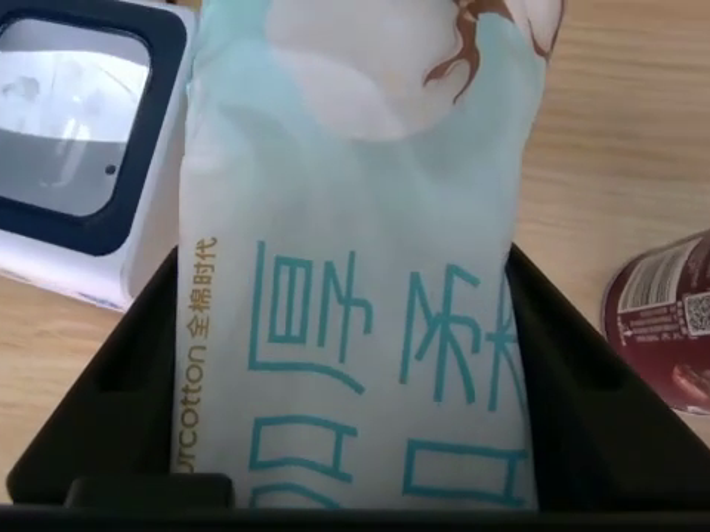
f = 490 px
<question>Quick one: depth of pixel (173, 124)? [mm] Leave out the unit.</question>
<answer>169</answer>
<question>What's the z-distance of pixel (667, 108) from the camera? [mm] Leave out the unit.</question>
<answer>242</answer>
<question>Compare the depth of the scanner at (56, 149) and the pack at (354, 220). Which is farther?</question>
<answer>scanner</answer>
<question>Please determine how far apart the dark red can at (709, 316) and the scanner at (56, 149) are. [mm] Leave out the unit.</question>
<answer>221</answer>
<question>distance from camera to pixel (85, 430)? [mm] Leave out the unit.</question>
<answer>70</answer>
<question>From the camera, how far is the dark red can at (709, 316)? [mm] Leave out the unit.</question>
<answer>153</answer>
<question>Pixel (314, 288) — depth? [mm] Leave out the unit.</question>
<answer>88</answer>
